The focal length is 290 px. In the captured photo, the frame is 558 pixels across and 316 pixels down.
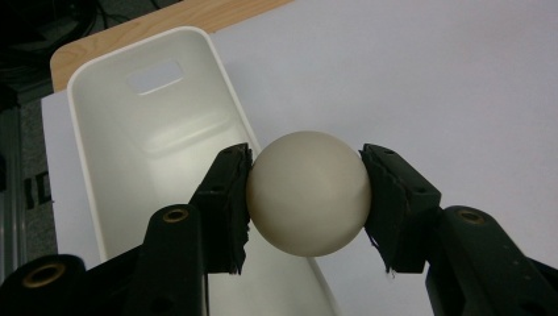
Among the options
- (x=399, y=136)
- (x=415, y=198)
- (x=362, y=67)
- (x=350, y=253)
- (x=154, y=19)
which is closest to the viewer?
(x=415, y=198)

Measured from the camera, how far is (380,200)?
85 mm

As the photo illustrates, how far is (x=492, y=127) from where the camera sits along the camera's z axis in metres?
0.252

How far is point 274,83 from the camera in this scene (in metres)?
0.289

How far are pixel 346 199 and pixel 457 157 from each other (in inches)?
8.17

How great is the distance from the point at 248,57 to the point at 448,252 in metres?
0.282

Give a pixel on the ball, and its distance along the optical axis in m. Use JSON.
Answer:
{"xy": [307, 192], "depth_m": 0.083}

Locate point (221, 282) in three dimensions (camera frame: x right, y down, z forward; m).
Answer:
(-0.044, 0.095, 0.218)

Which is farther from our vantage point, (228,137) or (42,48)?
(42,48)

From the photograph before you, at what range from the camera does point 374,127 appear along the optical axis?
261 mm

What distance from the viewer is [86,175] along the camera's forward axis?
15.8 cm

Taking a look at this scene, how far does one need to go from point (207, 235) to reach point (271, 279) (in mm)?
157

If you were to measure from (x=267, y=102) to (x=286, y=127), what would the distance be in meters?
0.034

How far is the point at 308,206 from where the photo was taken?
0.082 metres

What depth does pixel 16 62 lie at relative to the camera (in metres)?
1.135

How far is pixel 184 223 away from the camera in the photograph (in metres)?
0.068

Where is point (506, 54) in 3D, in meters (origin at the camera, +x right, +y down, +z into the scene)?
(0.225, -0.103, 0.281)

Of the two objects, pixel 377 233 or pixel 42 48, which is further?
pixel 42 48
